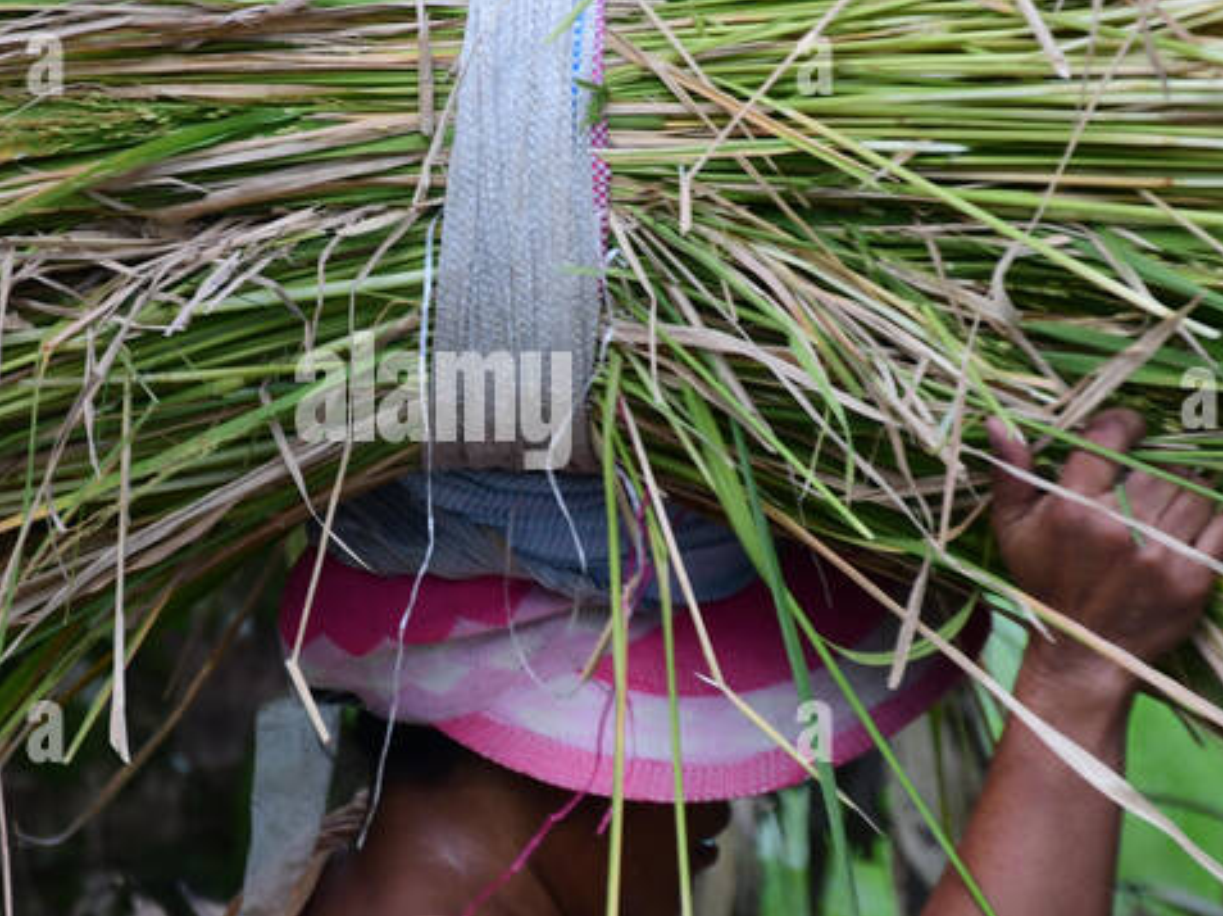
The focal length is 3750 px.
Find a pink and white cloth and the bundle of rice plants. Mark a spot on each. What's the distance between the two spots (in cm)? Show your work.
Pink and white cloth: at (611, 673), depth ≈ 164.8 cm
Bundle of rice plants: at (867, 124), depth ≈ 150.9 cm
Offset in the image plane ≈ 24.7 cm
Depth offset = 164.8 - 150.9 = 13.9 cm
Distance = sqrt(offset in the image plane^2 + depth offset^2) = sqrt(24.7^2 + 13.9^2) = 28.3 cm
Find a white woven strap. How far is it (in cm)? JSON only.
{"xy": [532, 50], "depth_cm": 150.9}
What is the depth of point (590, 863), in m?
1.721
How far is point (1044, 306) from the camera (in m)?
1.519
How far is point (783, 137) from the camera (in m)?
1.498
